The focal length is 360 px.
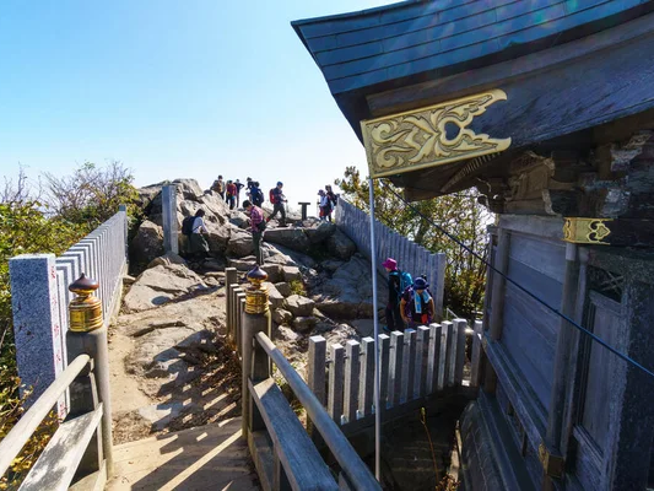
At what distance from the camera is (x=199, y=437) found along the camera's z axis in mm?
3803

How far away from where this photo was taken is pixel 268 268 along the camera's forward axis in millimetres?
9409

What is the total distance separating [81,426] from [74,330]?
2.11ft

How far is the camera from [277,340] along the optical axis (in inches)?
266

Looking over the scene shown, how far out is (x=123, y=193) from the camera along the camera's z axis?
11756 millimetres

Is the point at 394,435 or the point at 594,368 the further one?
the point at 394,435

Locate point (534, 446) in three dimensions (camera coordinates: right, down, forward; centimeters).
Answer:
(141, 137, 250)

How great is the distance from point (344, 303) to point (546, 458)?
6573mm

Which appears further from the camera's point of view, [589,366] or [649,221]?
[589,366]

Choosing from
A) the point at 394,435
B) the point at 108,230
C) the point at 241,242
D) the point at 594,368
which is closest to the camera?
the point at 594,368

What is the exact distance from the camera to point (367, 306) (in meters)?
8.79

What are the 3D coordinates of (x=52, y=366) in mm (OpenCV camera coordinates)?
(-2515, 1105, 3268)

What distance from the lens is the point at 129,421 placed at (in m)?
4.18

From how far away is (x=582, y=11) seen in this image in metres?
1.56

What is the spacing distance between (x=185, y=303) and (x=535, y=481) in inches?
259

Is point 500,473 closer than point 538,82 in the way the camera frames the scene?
No

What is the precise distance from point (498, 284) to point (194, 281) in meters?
7.32

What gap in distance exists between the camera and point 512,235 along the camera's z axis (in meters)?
3.79

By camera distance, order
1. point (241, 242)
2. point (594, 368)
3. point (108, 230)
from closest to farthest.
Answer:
point (594, 368) < point (108, 230) < point (241, 242)

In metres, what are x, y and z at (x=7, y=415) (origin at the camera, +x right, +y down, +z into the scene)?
(-2.78, 1.48, 3.11)

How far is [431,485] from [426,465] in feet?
0.66

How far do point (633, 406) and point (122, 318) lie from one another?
24.1 feet

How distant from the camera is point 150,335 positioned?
19.8 ft
